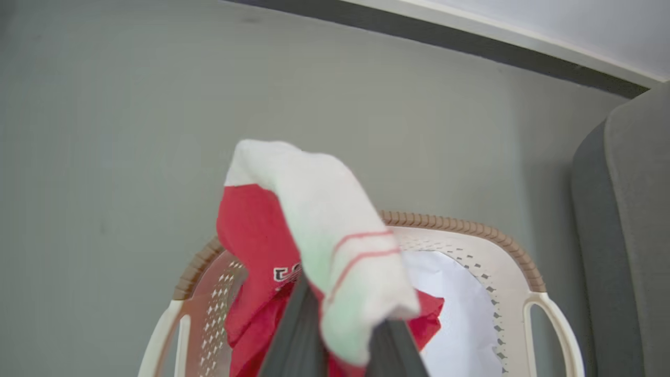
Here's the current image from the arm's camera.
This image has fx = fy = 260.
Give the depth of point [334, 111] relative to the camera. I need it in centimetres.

Estimated at 39.0 centimetres.

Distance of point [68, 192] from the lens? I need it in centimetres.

Point [68, 192] sits about 30.0 centimetres away.

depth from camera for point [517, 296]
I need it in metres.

It's about 0.236 metres away.

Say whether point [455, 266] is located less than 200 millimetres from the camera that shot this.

no

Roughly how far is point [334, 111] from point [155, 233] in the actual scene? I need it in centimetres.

Just about 29.2 centimetres.

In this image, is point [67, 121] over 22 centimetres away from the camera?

yes

